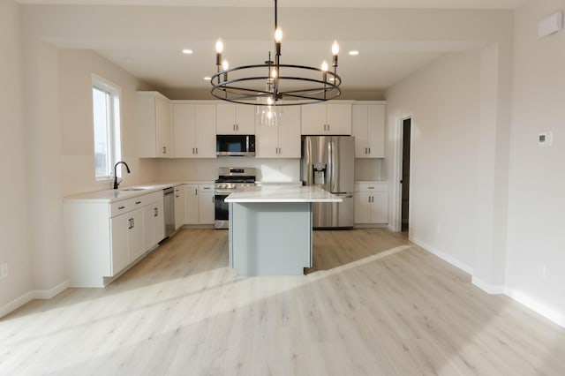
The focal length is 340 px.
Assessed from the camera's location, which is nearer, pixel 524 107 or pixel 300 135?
pixel 524 107

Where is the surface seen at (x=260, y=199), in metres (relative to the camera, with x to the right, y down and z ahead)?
(-0.21, 0.12, 3.25)

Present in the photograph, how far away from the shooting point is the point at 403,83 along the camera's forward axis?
5500 millimetres

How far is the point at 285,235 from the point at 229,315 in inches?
45.5

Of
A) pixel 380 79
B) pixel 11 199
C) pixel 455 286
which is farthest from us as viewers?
pixel 380 79

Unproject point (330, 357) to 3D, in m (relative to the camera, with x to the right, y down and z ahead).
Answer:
(0.30, 1.06, 2.09)

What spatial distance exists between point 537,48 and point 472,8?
26.0 inches

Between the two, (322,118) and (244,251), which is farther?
(322,118)

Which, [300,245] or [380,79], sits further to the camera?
[380,79]

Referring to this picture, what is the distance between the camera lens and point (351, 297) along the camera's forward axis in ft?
9.95

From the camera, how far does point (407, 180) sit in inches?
259

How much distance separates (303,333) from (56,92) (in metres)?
3.07

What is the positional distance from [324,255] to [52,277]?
9.80ft

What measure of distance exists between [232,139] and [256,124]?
523 mm

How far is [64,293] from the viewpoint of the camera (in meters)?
3.14

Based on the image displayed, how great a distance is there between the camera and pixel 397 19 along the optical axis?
3041 mm

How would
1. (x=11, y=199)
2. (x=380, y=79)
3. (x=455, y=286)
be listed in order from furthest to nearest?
(x=380, y=79)
(x=455, y=286)
(x=11, y=199)

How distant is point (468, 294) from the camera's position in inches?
122

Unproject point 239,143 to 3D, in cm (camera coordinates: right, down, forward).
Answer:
(-79, -82, 618)

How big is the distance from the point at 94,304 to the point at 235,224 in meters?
1.45

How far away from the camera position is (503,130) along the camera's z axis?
3078mm

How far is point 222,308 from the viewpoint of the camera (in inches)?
111

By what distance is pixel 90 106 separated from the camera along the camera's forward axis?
400 cm
